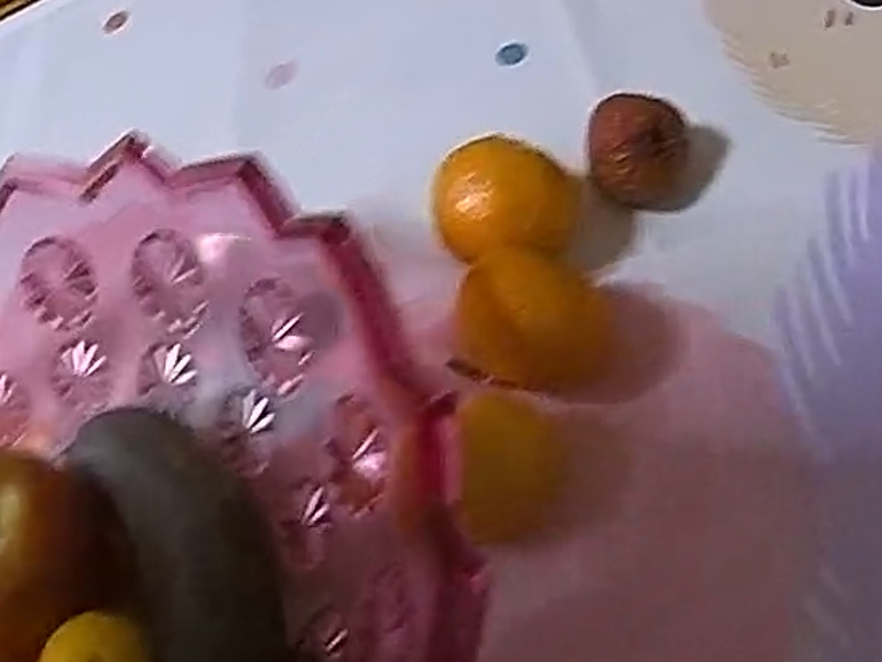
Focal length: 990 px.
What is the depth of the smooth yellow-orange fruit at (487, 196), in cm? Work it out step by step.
Real size ≈ 4.1 cm
Edge pixels: (433, 202), (580, 188)
Size in the image = √((580 - 433)² + (202 - 188)²) = 148 px
Distance = focal length × real size / size in the image = 990 × 4.1 / 148 = 27.4 cm
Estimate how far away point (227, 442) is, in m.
0.273
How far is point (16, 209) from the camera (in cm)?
28.5
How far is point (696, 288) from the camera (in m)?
0.263
